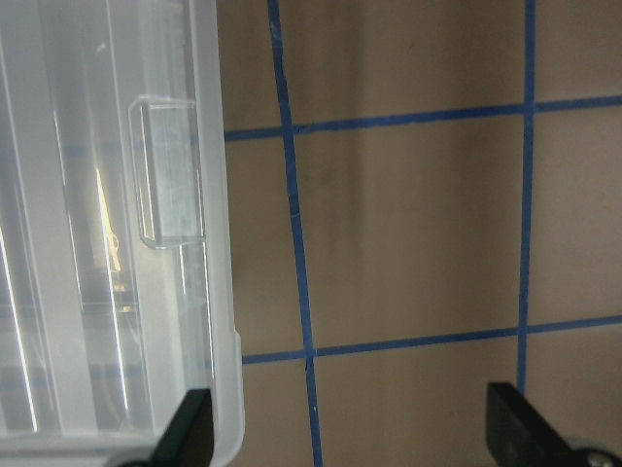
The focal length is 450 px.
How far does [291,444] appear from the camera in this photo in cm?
51.9

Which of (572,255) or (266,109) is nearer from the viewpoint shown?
(266,109)

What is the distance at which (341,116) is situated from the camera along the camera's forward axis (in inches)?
17.06

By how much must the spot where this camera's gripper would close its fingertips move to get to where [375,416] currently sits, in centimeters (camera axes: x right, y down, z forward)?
(5.7, 15.4, 35.6)

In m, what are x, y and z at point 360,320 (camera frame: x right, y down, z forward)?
(0.047, 0.097, 0.486)

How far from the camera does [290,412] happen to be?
0.508 meters

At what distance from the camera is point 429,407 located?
20.33 inches

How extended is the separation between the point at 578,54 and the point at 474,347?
1.042 feet

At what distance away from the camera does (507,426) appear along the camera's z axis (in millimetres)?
130

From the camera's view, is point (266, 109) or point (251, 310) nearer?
point (266, 109)

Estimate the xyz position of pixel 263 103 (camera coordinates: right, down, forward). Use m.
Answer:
(-0.050, -0.120, 0.427)

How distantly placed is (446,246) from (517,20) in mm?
226

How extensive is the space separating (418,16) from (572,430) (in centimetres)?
50.2

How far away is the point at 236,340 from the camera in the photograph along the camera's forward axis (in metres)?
0.287

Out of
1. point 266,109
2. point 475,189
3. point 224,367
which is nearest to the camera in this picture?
point 224,367

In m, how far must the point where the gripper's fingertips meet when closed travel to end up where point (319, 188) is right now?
0.307

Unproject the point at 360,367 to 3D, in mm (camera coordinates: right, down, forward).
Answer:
(48, 152, 500)

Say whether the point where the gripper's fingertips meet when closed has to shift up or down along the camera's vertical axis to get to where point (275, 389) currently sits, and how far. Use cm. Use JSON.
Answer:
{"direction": "down", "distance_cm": 11.7}

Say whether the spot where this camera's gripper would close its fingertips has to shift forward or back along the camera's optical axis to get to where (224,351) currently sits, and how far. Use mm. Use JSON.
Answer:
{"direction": "forward", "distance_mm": 127}

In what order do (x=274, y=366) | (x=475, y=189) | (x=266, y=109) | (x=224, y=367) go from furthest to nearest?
(x=274, y=366) → (x=475, y=189) → (x=266, y=109) → (x=224, y=367)

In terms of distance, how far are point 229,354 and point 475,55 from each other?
350mm

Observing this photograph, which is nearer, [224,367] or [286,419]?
[224,367]

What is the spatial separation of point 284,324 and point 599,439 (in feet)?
1.351

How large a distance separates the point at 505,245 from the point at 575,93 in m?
0.164

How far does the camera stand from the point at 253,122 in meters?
0.430

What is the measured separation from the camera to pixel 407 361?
0.501 m

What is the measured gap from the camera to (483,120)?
1.448ft
